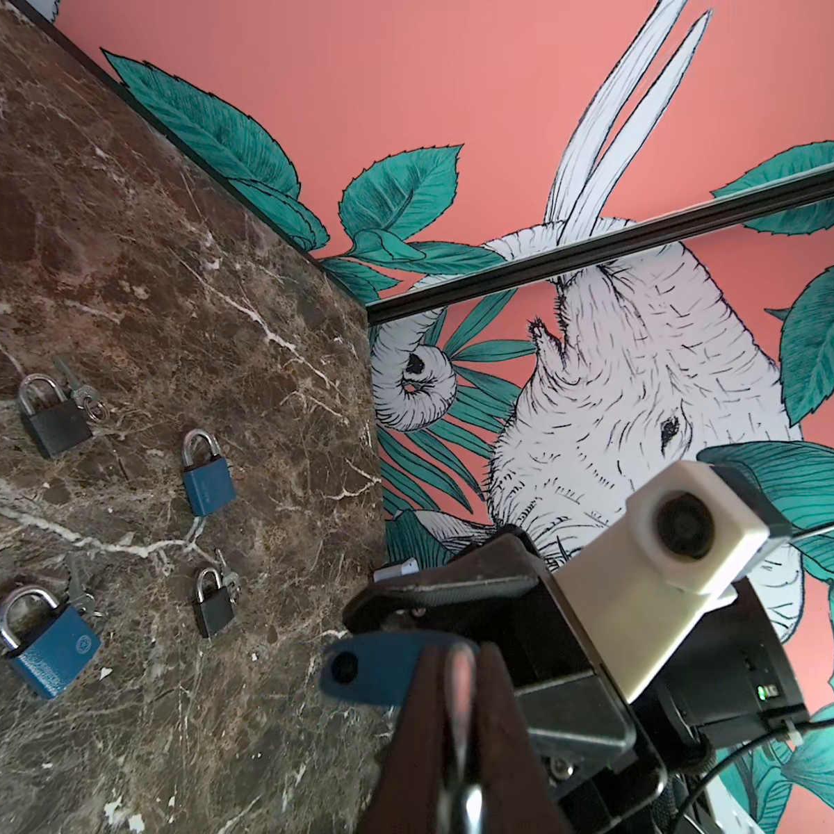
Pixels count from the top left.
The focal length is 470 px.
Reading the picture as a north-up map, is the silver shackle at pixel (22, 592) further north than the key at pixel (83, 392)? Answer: no
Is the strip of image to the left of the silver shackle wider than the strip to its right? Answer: no
